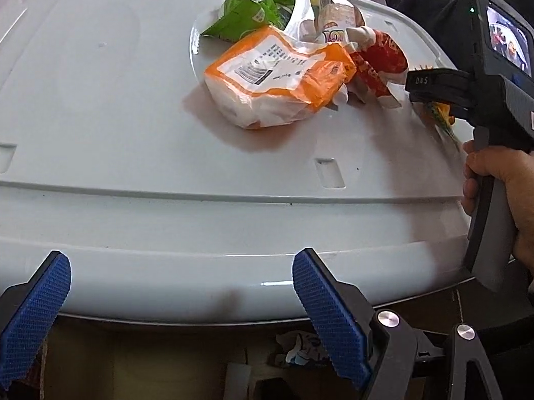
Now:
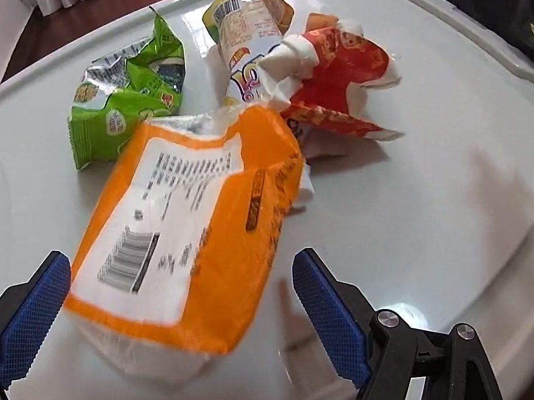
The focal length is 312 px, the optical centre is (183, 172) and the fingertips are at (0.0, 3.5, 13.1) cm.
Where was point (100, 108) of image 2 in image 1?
[253, 3]
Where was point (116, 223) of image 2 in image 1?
[244, 58]
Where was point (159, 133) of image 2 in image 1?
[276, 35]
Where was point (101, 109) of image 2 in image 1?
[254, 4]
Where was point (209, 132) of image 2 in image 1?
[302, 50]
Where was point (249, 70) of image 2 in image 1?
[334, 34]
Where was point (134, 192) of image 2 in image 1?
[255, 52]
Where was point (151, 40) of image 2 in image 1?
out of view
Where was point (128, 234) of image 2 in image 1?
[251, 65]
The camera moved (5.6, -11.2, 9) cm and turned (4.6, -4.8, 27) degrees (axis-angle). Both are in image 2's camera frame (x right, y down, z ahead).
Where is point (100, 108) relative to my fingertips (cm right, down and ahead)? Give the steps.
Same point in image 1: (253, 3)
Lens distortion: large, but it has little effect on this depth
Corrected for the turn = (253, 3) rotated by (-4.6, 4.8, -27) degrees = (200, 13)
Shift in x = 200 - 100 = 100 px
Pixels from centre = 200 - 183 = 17 px
Depth = (focal length · move right - pixels from centre · move ahead) / shift = (312 · 5.6 - 17 · 9) / 100 = (1747.2 - 153) / 100 = 1594.2 / 100 = 15.9 cm
Right of the camera ≈ -4.5 cm
Down from the camera ≈ -3.4 cm
Offset = (right, down, depth) - fingertips = (-4.5, -3.4, 15.9) - (0.0, 3.5, 13.1) = (-4.5, -6.9, 2.8) cm
Would the fingertips close on that exact spot? no
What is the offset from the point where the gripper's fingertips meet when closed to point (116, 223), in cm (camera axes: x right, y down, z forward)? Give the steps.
Same point in image 1: (244, 58)
Lens distortion: too large to triangulate
Depth ≈ 14.3 cm
Right of the camera = (x - centre x) · depth / focal length = (116 - 183) · 14.3 / 312 = -3.1 cm
Down from the camera = (y - centre y) · depth / focal length = (223 - 172) · 14.3 / 312 = 2.3 cm
Offset = (right, down, depth) - fingertips = (-3.1, 2.3, 14.3) - (0.0, 3.5, 13.1) = (-3.1, -1.2, 1.2) cm
Would the fingertips close on that exact spot? no
